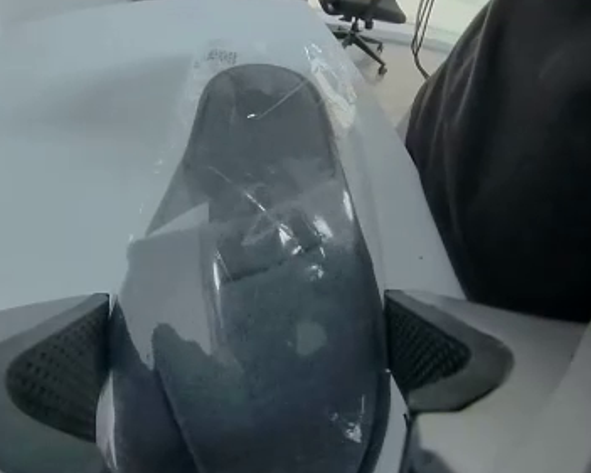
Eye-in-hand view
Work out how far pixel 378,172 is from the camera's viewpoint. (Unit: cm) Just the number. 18.9
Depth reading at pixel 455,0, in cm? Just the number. 171.9
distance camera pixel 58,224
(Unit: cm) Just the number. 12.1
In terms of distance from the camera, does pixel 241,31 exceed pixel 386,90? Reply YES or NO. NO
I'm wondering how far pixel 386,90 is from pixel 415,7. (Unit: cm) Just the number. 138.1
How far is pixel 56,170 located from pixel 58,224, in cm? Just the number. 4.8
